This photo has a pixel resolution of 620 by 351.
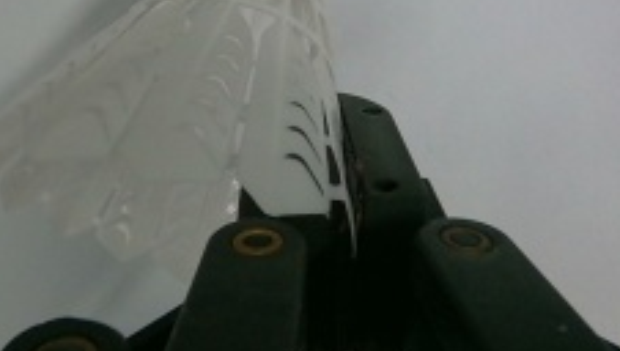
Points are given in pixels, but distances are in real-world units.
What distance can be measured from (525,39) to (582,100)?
25mm

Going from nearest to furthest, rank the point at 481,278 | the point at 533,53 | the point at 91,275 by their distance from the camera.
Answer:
the point at 481,278
the point at 91,275
the point at 533,53

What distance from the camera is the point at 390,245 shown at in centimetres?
7.9

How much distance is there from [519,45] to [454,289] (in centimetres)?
13.4

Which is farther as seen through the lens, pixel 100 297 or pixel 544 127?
pixel 544 127

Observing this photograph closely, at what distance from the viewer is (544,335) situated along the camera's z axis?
2.33 inches

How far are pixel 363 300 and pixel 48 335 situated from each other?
1.55 inches

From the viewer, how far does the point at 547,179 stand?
0.595 ft

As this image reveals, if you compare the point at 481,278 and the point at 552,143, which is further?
the point at 552,143

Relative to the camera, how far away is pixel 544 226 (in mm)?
181

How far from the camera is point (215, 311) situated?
6.2cm

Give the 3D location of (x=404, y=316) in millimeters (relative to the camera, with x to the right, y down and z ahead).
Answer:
(12, 18, 81)

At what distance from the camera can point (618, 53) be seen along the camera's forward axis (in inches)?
7.29

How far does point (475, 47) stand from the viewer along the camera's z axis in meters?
0.178

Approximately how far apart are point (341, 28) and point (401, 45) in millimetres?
19

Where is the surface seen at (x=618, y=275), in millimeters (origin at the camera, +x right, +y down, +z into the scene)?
(91, 29, 185)

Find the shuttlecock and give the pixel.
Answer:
(226, 72)

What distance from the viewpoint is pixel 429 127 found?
176mm
